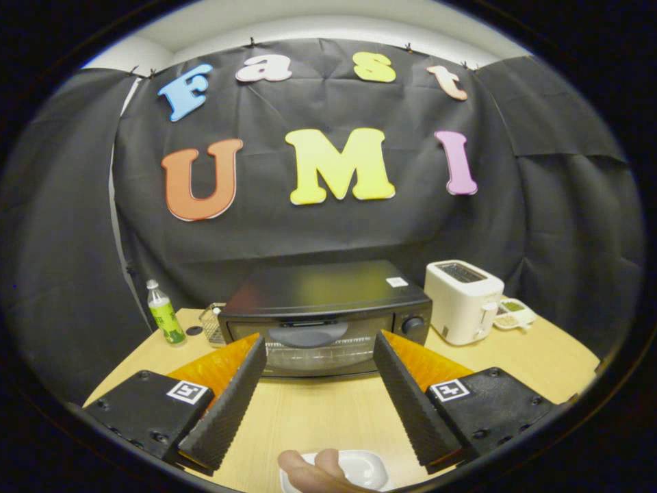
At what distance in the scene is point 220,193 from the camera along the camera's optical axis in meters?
0.651

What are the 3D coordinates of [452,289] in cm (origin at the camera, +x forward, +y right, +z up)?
(40.5, 25.8, -9.8)

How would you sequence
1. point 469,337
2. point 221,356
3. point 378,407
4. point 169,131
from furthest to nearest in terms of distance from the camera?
point 169,131 > point 469,337 > point 378,407 > point 221,356

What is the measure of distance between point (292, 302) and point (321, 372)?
0.170 meters

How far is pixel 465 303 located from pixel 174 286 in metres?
0.868

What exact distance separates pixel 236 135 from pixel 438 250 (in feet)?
2.820

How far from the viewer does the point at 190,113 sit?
616 mm

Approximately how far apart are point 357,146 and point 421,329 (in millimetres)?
684

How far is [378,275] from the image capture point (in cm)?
40.8

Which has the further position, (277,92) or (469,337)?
(277,92)

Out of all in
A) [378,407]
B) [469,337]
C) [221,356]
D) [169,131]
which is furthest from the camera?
[169,131]

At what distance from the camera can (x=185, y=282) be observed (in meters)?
0.649

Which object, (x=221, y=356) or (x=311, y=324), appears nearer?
(x=221, y=356)

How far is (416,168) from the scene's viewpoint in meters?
0.716

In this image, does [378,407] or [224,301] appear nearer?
[378,407]

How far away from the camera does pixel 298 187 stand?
687 mm

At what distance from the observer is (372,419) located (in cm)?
24.2

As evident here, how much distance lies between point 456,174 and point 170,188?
104.2cm

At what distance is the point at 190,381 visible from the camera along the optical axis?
0.071m

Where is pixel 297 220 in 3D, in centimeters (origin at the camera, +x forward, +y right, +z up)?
(68.7, -9.6, 9.4)

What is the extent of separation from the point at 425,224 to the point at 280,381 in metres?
0.676

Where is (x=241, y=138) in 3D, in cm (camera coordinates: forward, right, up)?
(65.9, -30.0, 43.9)

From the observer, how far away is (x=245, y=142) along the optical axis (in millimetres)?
663
